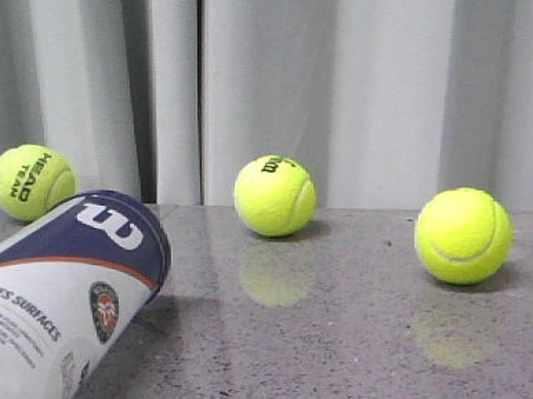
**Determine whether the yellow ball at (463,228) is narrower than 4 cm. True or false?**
False

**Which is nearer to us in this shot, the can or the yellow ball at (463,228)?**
The nearer to the camera, of the can and the yellow ball at (463,228), is the can.

